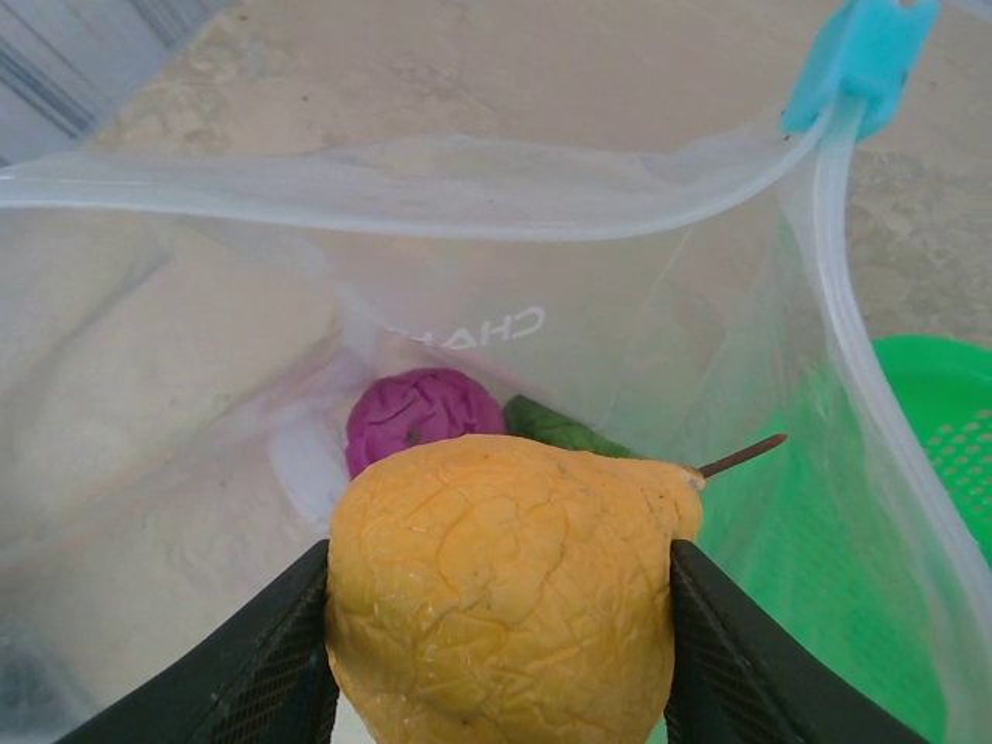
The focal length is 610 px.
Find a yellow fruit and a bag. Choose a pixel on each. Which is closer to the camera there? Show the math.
Yellow fruit: pixel (501, 600), depth ≈ 7.9 cm
Bag: pixel (202, 310), depth ≈ 41.9 cm
Depths: 7.9 < 41.9
Closer to the camera: yellow fruit
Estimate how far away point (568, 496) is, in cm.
9.2
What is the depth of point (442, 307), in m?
0.402
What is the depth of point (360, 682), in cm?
8.7
